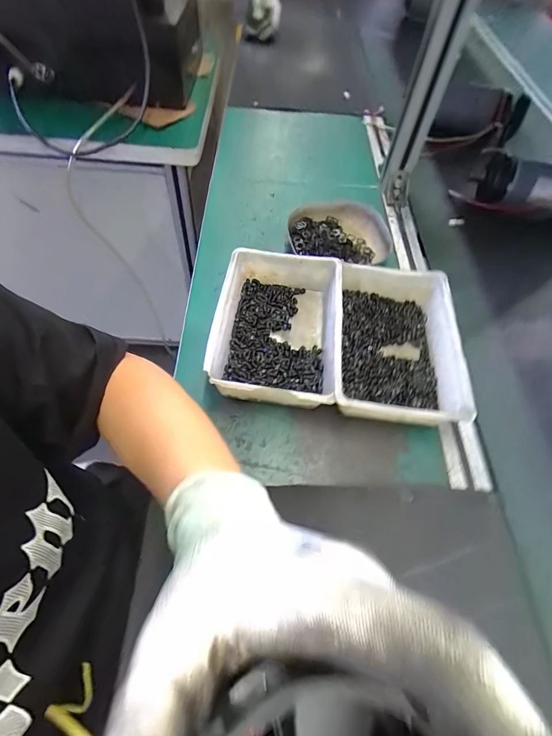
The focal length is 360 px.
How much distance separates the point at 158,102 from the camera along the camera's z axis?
69.4 cm

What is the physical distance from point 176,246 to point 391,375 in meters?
0.658

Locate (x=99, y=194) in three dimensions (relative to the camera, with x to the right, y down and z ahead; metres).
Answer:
(-0.358, -0.351, 0.722)

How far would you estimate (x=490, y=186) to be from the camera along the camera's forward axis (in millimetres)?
574

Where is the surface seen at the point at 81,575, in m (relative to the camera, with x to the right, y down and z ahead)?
(-0.197, 0.210, 0.360)

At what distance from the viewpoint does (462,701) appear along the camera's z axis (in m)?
0.080

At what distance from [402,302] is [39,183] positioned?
0.741 metres

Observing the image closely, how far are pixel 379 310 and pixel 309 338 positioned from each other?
10.0 cm

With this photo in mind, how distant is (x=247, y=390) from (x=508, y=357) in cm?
32.9

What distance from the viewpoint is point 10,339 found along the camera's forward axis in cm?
23.5

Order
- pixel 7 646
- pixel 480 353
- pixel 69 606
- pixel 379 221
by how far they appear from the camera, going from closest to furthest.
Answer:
pixel 7 646 < pixel 69 606 < pixel 480 353 < pixel 379 221

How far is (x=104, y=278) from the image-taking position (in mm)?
884

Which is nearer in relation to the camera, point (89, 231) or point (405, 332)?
point (405, 332)

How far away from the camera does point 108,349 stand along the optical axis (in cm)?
31.4

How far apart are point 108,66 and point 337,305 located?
799 millimetres

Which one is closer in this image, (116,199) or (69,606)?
(69,606)

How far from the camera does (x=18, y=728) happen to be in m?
0.207

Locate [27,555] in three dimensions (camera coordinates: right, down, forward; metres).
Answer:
(-0.159, 0.120, 0.228)

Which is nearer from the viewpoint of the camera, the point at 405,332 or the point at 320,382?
the point at 320,382

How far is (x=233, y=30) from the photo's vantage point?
1006 mm

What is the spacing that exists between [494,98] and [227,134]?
50.6 centimetres

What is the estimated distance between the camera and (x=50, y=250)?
33.29 inches

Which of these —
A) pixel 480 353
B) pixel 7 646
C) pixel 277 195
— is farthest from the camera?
pixel 277 195
